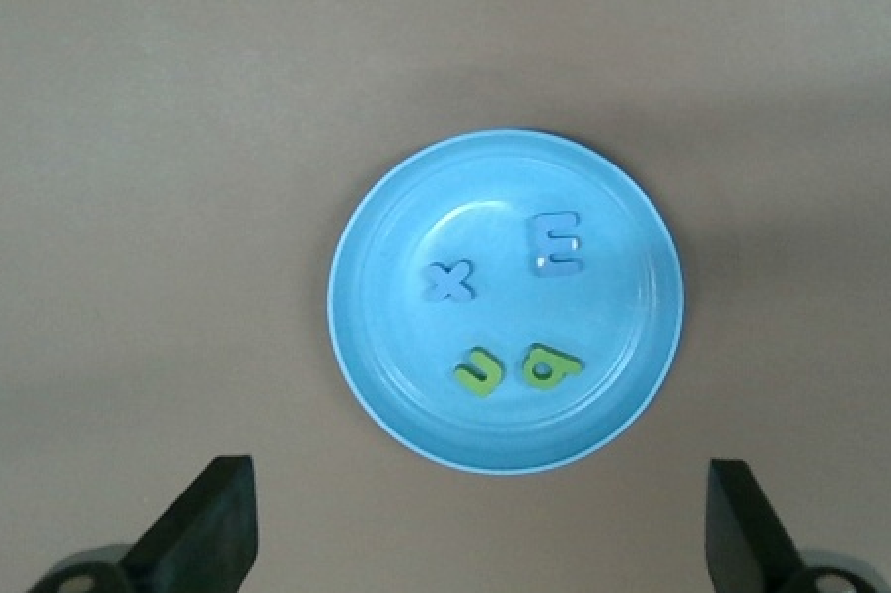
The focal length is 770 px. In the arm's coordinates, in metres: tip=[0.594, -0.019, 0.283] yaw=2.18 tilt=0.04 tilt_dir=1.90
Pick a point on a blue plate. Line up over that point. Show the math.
Blue plate: pixel (507, 288)
Going straight down, the gripper lands at: (491, 271)
Error right in the image ~ 0.008 m
Error up in the image ~ -0.011 m
Image right, in the arm's axes = (cos(yaw), sin(yaw)) = (cos(2.18), sin(2.18)) = (-0.572, 0.820)
Image up, in the arm's axes = (-sin(yaw), cos(yaw)) = (-0.820, -0.572)
Move = error right * image right + error up * image up = 0.008 * (-0.572, 0.820) + (-0.011) * (-0.820, -0.572) = (0.004, 0.013) m
Target = tip + move = (0.594, -0.019) + (0.004, 0.013) = (0.598, -0.006) m
Distance to move = sqrt(0.004**2 + 0.013**2) = 0.014 m
Lined up before the move (within 0.02 m)? 0.014 < 0.02, so yes
